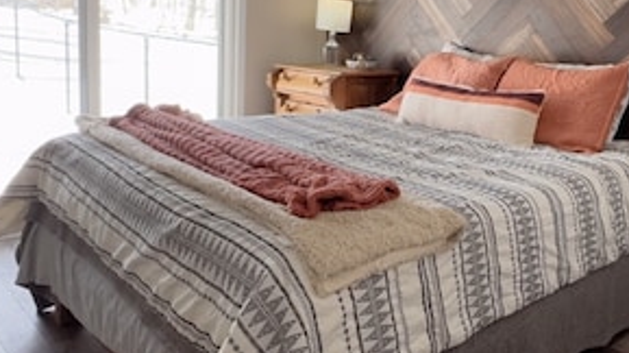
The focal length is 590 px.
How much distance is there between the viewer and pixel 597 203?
2049 mm

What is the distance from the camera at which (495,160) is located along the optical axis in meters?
2.19

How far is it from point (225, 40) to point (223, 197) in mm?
2622

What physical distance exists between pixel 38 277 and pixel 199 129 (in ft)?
2.85

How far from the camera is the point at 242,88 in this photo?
4.11 m

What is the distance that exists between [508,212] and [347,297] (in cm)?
65

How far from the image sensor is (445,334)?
5.10 feet

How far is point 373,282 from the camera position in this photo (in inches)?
55.1

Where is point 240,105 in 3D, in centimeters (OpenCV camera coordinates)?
(-49, -50, 413)

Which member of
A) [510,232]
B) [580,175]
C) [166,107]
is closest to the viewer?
[510,232]

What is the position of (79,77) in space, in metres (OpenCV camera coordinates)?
(-1.33, -0.59, 3.55)

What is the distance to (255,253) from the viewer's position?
1.33 metres

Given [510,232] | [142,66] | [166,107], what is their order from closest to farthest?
[510,232] → [166,107] → [142,66]

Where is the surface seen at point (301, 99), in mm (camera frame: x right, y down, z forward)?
(-68, -518, 3888)

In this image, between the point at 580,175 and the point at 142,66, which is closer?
the point at 580,175

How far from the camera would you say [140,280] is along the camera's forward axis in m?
1.65

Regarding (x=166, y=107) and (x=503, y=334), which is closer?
(x=503, y=334)

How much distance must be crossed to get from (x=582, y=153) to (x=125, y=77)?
2.69 meters

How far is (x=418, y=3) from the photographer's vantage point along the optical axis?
3.69 meters

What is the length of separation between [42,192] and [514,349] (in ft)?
5.69

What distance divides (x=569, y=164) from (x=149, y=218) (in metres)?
1.49

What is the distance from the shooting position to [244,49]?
403cm

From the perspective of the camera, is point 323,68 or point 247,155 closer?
point 247,155
